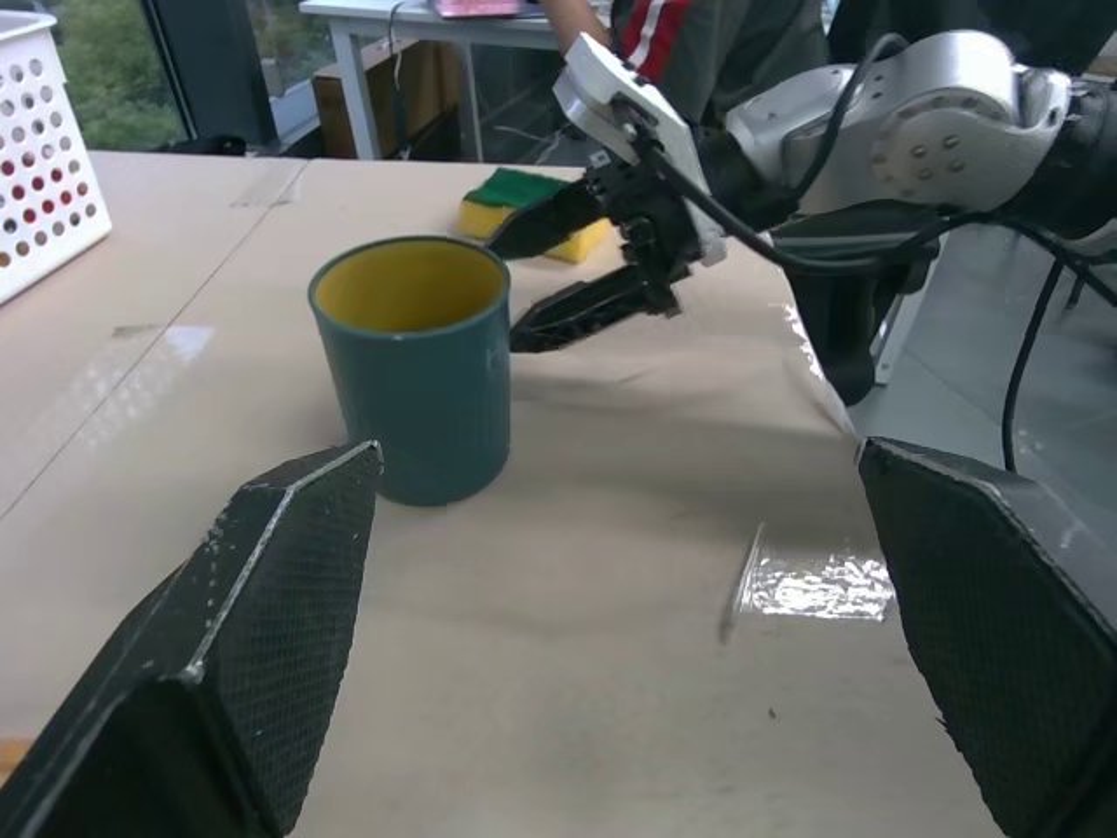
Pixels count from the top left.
width of the mug at x=421, y=367: 7 cm
closer: the person at x=698, y=37 or the mug at x=421, y=367: The mug
Euclidean the person at x=698, y=37–the mug at x=421, y=367: 74 cm
